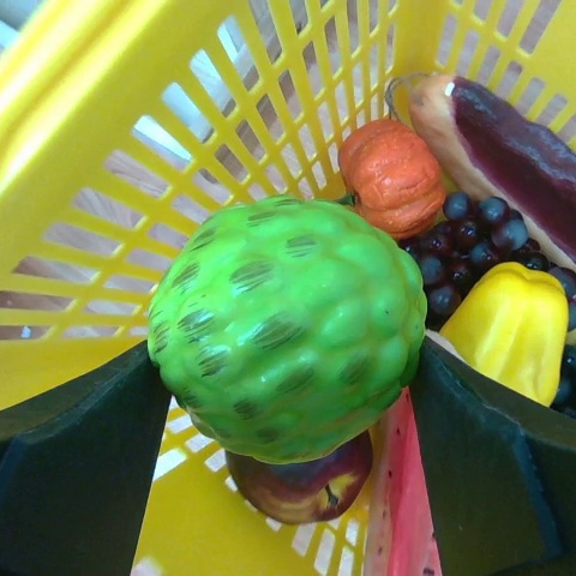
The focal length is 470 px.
Give your best guess for how wide the green fruit at (287,317) is. (in cm) Round it. Format: JSON
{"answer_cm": 7}

Need depth of the green fruit at (287,317) from the camera. (in cm) Round it. Format: JSON
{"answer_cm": 10}

